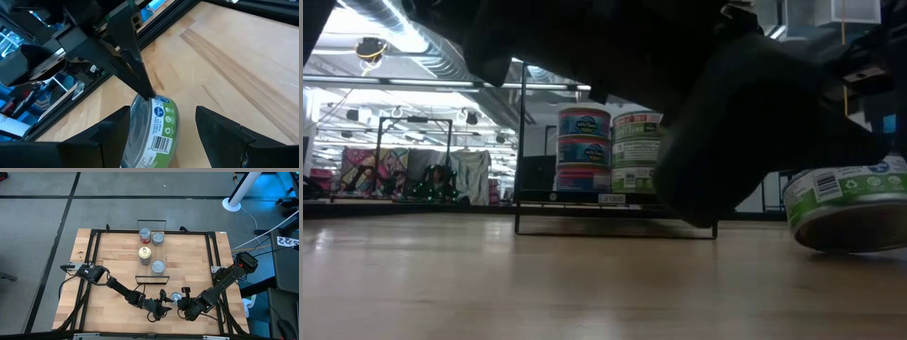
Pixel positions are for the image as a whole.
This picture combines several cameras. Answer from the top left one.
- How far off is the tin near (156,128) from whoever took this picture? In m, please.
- 0.129 metres
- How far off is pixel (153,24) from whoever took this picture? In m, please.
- 0.401 metres
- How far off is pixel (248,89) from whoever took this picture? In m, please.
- 0.157 metres
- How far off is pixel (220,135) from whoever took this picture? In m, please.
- 0.074 metres
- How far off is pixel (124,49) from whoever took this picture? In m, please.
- 0.130 metres
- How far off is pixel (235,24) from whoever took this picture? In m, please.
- 0.228 metres
